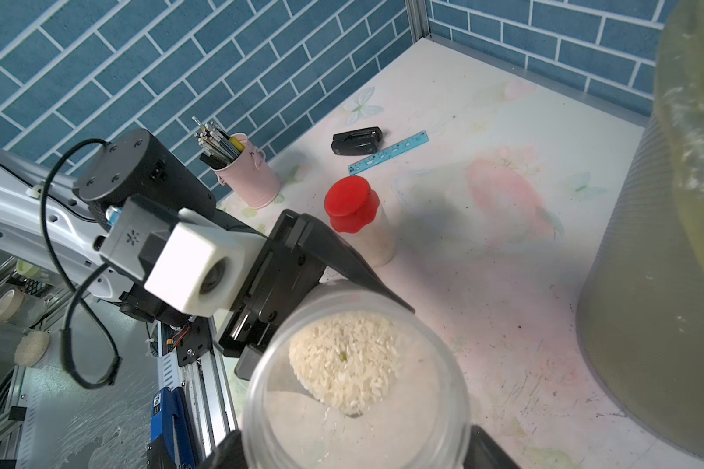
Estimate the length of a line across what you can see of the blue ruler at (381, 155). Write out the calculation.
Real size ≈ 16.1 cm
Edge pixels: (349, 171), (427, 135)
Size in pixels = √((427 − 349)² + (171 − 135)²) = 86 px
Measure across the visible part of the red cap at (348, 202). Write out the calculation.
Real size ≈ 6.8 cm
Edge pixels: (335, 183), (365, 225)
Size in pixels = √((365 − 335)² + (225 − 183)²) = 52 px
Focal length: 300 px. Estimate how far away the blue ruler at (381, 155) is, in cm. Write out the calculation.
Depth = focal length × real size / size in pixels = 300 × 16.1 / 86 = 56.2 cm
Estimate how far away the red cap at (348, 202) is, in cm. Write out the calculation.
Depth = focal length × real size / size in pixels = 300 × 6.8 / 52 = 39.2 cm
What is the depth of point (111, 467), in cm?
50.2
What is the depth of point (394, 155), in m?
0.574
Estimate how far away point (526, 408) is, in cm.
32.6
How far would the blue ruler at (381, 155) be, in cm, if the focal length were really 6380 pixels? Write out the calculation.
Depth = focal length × real size / size in pixels = 6380 × 16.1 / 86 = 1194.4 cm
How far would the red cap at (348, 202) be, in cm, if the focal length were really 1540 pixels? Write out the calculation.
Depth = focal length × real size / size in pixels = 1540 × 6.8 / 52 = 201.4 cm
